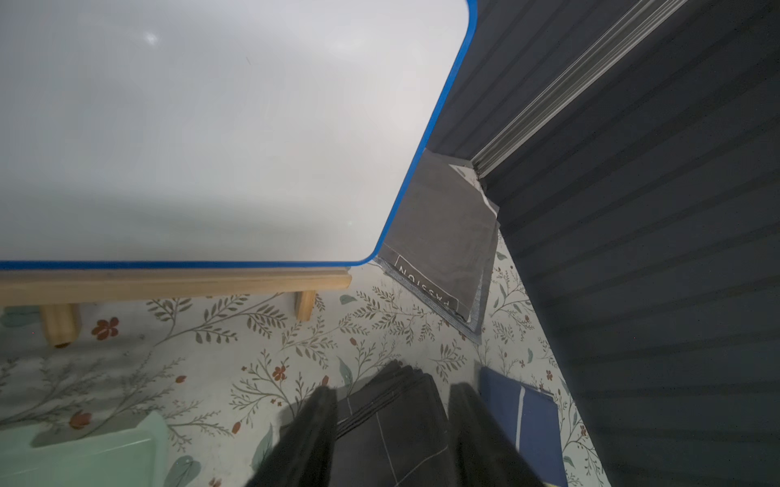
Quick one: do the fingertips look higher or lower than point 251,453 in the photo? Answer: higher
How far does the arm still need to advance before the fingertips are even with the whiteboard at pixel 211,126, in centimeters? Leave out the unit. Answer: 9.8
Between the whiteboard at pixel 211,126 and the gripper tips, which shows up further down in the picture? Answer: the gripper tips
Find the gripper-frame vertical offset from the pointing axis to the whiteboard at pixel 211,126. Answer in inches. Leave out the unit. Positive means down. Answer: -2.9
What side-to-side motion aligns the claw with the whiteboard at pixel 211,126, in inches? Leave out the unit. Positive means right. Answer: -3.8
